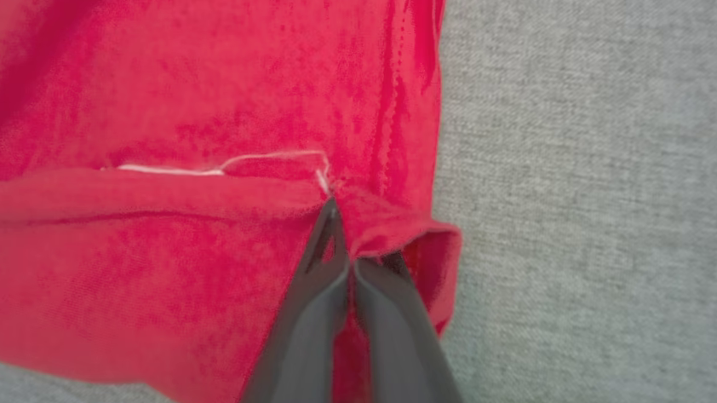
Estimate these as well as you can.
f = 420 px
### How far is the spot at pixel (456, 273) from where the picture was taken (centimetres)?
Close to 10.3 cm.

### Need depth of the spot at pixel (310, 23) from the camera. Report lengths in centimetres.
I'd say 11.6 cm.

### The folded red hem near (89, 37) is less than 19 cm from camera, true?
Yes

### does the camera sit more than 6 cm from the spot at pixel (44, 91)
Yes

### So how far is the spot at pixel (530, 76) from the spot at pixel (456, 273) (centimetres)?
Straight line: 5.5 cm.

